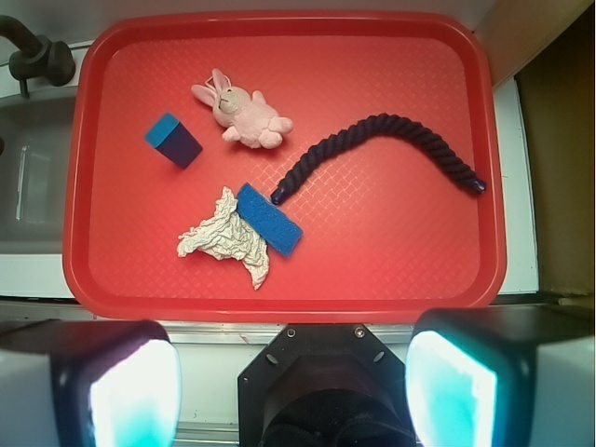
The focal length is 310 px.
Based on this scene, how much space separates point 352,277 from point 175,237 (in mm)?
169

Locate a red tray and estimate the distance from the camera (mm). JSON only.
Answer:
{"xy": [101, 270], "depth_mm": 289}

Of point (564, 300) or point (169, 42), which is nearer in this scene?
point (564, 300)

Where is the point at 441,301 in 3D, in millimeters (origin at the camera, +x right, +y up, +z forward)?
(145, -67, 275)

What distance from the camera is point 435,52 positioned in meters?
0.30

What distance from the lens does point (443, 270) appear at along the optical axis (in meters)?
0.28

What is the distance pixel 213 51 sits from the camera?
1.011 ft

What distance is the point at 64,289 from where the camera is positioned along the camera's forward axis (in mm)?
290

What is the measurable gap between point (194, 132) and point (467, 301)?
0.30 meters

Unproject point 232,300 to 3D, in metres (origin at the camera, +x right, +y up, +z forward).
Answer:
(-0.047, -0.066, 0.282)

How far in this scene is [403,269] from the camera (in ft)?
0.92

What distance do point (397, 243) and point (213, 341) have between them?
0.629 feet

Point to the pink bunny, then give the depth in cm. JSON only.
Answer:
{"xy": [244, 116], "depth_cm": 26.7}

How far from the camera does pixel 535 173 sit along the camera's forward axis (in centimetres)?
29.1

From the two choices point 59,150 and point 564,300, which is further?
point 59,150

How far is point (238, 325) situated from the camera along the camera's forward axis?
0.28 meters

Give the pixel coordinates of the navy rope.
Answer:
(389, 124)

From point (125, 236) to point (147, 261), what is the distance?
0.03 m

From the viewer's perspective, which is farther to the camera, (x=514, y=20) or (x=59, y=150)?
(x=59, y=150)

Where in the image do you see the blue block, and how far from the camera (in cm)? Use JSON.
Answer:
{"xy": [173, 140], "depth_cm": 24.6}

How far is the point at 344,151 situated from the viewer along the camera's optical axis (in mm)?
292
